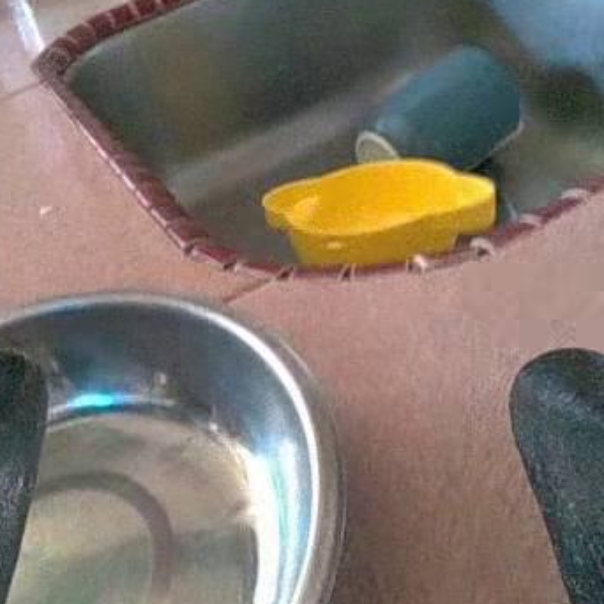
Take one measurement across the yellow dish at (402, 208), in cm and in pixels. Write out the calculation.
Actual span ~ 12.5 cm
Edge pixels: (273, 227), (494, 195)
Span in pixels = sqrt((494 - 273)**2 + (227 - 195)**2) = 223 px
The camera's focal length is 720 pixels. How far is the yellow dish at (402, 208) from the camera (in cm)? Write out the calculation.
Distance from the camera = focal length * actual span / span in pixels = 720 * 12.5 / 223 = 40.4 cm
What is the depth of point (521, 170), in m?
0.487
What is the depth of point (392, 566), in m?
0.145
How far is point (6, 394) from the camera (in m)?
0.086
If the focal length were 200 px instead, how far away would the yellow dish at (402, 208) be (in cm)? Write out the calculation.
Distance from the camera = focal length * actual span / span in pixels = 200 * 12.5 / 223 = 11.2 cm
